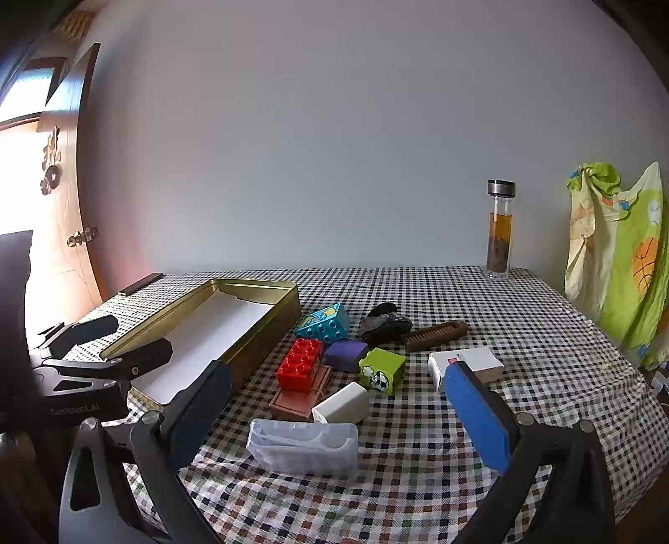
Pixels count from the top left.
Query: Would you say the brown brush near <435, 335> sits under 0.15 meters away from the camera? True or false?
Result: false
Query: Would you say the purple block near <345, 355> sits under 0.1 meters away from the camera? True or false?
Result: false
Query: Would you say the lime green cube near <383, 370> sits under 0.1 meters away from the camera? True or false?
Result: false
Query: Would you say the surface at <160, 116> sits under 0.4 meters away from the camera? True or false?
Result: false
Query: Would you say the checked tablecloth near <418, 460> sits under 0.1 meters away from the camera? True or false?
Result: false
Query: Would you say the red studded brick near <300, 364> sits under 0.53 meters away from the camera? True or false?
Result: true
